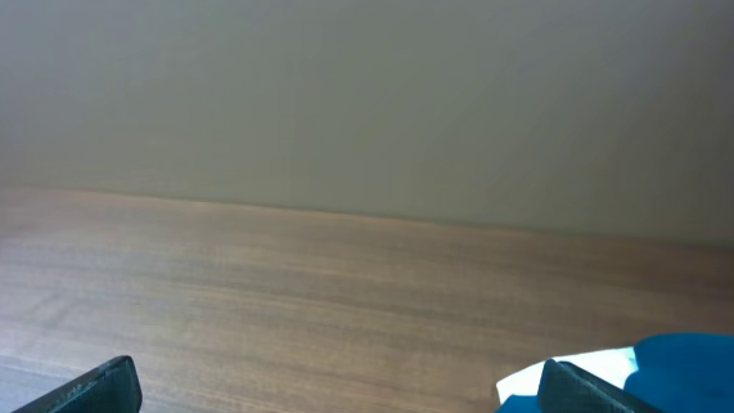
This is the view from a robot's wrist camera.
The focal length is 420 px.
The navy cloth at pixel (699,376) - right of the hand or not?
A. Yes B. No
A.
How much approach distance remains between the fingertips and the navy cloth at pixel (699,376)?
A. 16 cm B. 24 cm
A.
